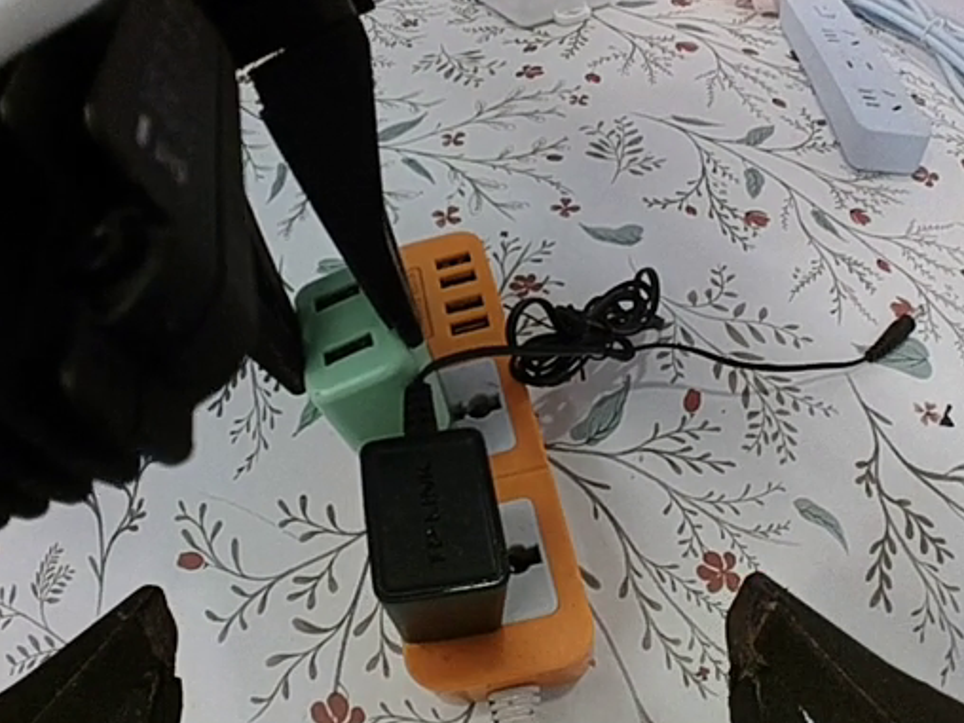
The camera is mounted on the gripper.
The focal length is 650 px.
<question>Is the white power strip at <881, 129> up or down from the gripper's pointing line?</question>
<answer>Up.</answer>
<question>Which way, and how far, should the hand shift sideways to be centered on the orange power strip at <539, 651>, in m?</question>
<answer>Right by 0.022 metres.</answer>
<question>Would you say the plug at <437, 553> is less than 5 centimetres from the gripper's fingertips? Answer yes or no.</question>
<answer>Yes.</answer>
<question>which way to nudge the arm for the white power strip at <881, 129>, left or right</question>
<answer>Right.</answer>
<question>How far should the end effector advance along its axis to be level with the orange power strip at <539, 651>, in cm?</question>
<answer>2.6 centimetres.</answer>
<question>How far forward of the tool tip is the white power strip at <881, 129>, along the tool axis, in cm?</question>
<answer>19.8 centimetres.</answer>
